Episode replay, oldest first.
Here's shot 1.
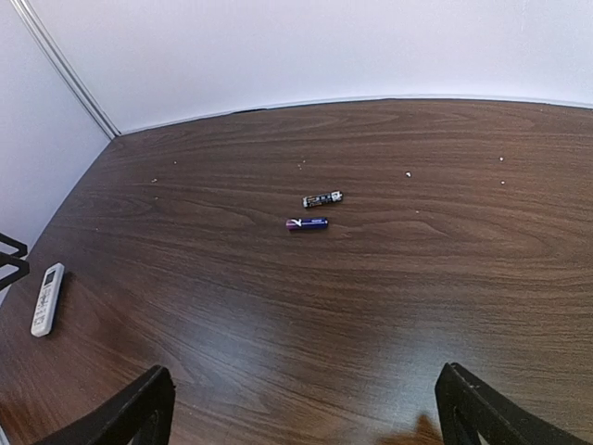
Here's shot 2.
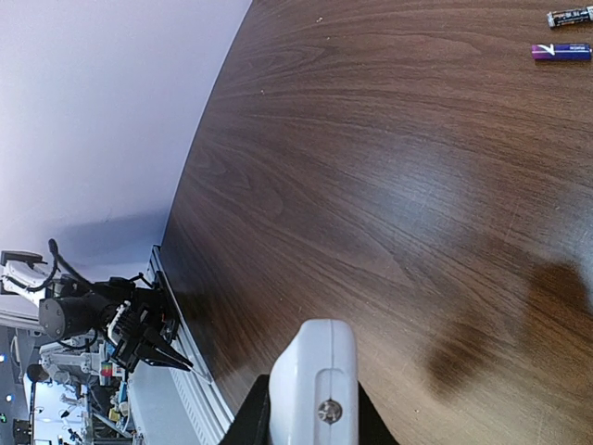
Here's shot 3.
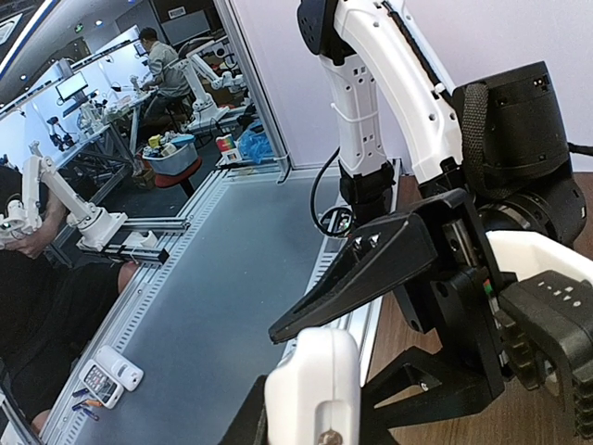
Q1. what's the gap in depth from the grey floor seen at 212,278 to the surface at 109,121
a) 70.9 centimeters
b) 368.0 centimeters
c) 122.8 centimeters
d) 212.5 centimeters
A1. d)

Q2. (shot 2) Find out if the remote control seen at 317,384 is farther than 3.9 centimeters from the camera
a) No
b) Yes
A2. b)

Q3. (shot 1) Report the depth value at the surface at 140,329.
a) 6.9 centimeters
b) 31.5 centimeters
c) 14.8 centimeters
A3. b)

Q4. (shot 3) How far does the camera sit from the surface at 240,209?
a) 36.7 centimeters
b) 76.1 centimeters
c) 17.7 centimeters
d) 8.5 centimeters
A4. b)

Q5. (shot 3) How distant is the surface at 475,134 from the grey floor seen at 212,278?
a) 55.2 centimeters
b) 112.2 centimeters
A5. a)

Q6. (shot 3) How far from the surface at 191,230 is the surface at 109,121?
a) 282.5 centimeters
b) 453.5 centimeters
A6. a)

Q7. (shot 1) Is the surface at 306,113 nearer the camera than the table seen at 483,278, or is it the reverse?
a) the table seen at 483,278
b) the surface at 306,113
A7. a)

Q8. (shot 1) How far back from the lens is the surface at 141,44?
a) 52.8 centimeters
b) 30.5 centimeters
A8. a)

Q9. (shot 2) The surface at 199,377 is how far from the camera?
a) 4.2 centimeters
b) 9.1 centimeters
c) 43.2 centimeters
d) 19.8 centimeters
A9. c)

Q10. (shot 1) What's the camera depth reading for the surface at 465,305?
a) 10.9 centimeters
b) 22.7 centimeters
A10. b)

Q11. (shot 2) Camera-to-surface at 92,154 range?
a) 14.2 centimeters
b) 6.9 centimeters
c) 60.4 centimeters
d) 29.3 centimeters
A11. c)

